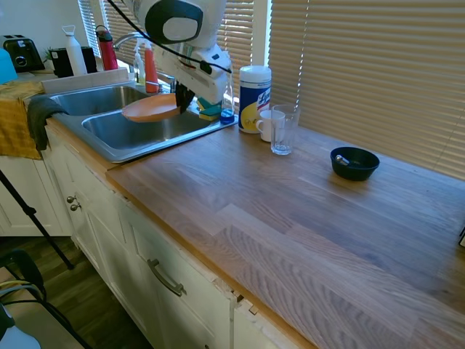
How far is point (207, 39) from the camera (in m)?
0.584
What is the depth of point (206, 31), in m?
0.568
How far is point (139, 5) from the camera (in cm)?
48.9
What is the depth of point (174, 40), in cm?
52.6
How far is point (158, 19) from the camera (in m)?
0.485
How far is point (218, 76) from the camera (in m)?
0.631
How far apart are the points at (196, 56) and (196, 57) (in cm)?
0.2
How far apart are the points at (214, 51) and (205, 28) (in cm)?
6.5
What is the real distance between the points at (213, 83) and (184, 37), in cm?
12.5
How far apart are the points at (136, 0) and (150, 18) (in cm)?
4.6
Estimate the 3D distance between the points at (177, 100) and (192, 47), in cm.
18.4
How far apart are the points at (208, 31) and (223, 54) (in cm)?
7.3
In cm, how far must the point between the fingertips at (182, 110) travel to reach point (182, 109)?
2.0
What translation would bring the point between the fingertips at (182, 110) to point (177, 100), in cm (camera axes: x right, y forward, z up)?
-0.6, -2.9, 1.8
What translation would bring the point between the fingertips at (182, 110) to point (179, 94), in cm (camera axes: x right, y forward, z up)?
0.3, -4.8, 3.0
